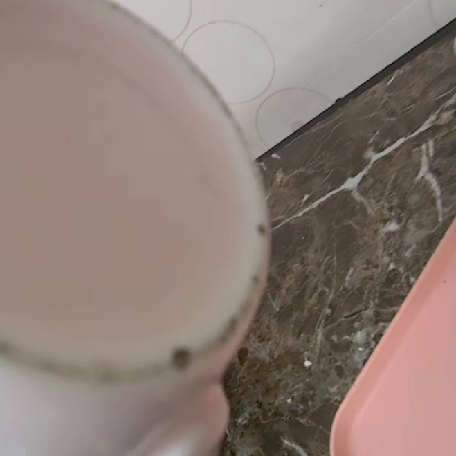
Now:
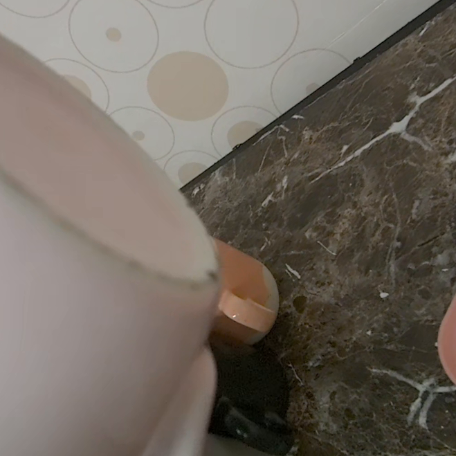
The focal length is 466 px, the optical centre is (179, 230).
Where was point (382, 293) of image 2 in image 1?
[307, 361]
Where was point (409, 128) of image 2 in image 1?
[360, 186]
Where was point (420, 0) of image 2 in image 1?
[398, 43]
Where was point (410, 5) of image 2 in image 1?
[388, 47]
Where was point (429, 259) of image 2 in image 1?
[350, 334]
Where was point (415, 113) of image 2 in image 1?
[368, 170]
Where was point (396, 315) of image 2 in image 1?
[313, 388]
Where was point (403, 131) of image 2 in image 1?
[355, 189]
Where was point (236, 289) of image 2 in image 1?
hidden
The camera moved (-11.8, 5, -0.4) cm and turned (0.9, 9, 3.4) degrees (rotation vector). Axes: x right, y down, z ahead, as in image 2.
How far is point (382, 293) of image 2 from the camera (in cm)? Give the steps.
Same point in image 1: (307, 361)
Lens distortion: small, but non-square pixels can throw off triangulation
Depth ≈ 38.1 cm
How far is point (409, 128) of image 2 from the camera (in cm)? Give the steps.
Same point in image 1: (360, 186)
Lens distortion: small, but non-square pixels can throw off triangulation
Depth ≈ 41.8 cm
